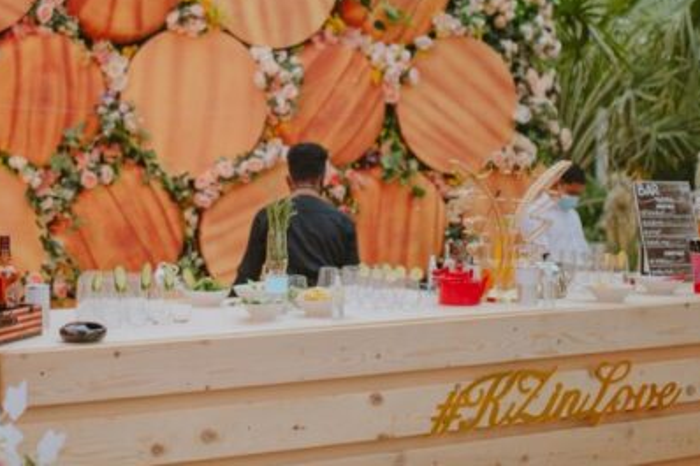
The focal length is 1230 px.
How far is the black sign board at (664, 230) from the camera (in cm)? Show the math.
Edges: (663, 180), (671, 278)
Physical span ≈ 36.5 cm
Span in pixels = √((671 - 663)² + (278 - 180)²) = 98 px
Depth = focal length × physical span / span in pixels = 1230 × 36.5 / 98 = 458.1 cm
